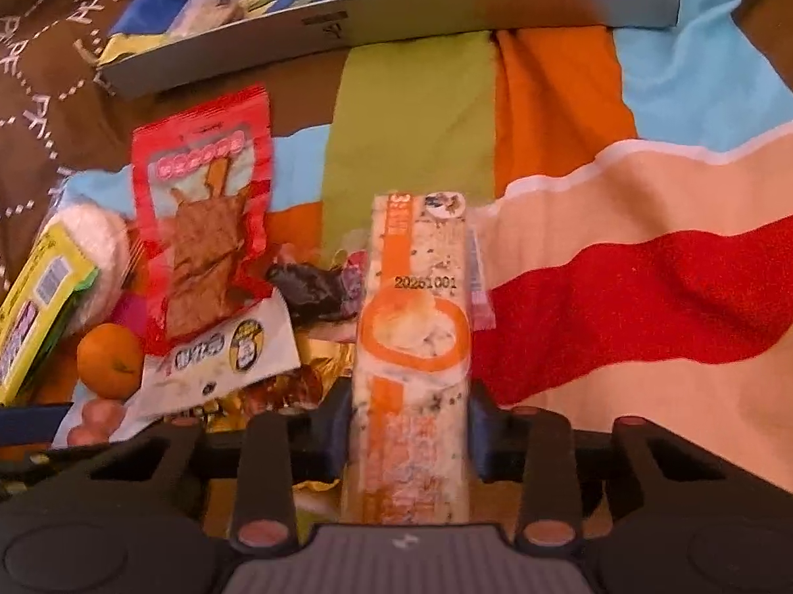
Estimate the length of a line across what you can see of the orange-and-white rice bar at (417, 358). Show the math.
Physical size ≈ 3.0 cm
Endpoints: (354, 358), (469, 359)
Size in the image = sqrt((469 - 354)^2 + (359 - 358)^2) = 115 px
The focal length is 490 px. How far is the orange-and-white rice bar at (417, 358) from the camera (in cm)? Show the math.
Distance from the camera = focal length * physical size / size in the image = 490 * 3.0 / 115 = 12.8 cm
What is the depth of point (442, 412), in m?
0.12
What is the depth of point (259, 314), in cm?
18.6
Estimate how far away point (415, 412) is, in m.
0.12
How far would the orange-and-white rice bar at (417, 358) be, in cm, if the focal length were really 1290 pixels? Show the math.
Distance from the camera = focal length * physical size / size in the image = 1290 * 3.0 / 115 = 33.7 cm
